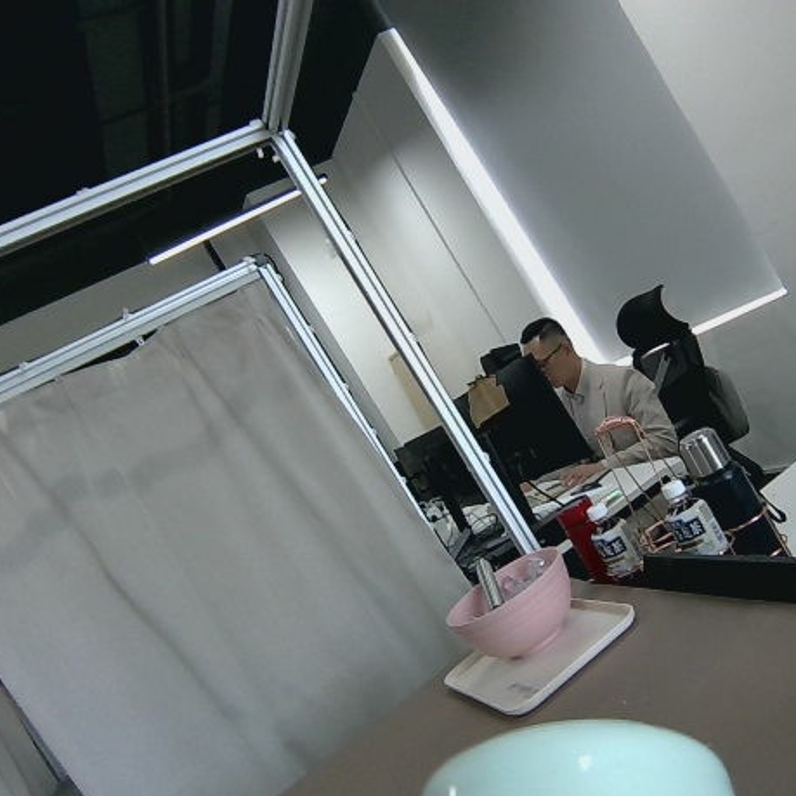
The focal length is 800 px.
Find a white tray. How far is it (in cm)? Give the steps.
Pixel: (512, 685)
Opposite edges: (473, 697), (633, 611)
Span in pixels = sqrt((633 - 473)^2 + (697 - 611)^2) = 182 px
Actual span ≈ 25.6 cm
Distance = focal length * actual span / span in pixels = 800 * 25.6 / 182 = 112.5 cm
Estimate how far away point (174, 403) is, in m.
1.826
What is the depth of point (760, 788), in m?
0.611
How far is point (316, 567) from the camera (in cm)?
185.1
